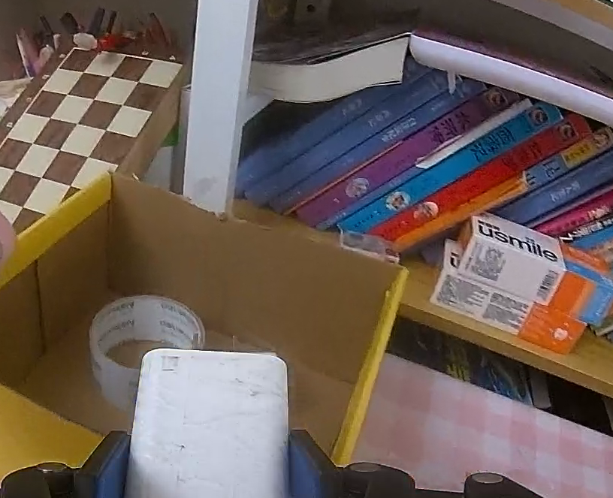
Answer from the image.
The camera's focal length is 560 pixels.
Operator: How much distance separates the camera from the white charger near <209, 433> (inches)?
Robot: Roughly 5 in from the viewpoint.
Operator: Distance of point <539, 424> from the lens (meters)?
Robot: Maybe 0.45 m.
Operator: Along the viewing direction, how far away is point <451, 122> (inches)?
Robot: 18 in, roughly.
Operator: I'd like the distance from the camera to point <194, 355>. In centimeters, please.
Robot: Roughly 14 cm.
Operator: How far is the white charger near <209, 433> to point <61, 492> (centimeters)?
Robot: Around 5 cm, point to point.
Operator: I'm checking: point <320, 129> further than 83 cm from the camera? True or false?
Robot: false
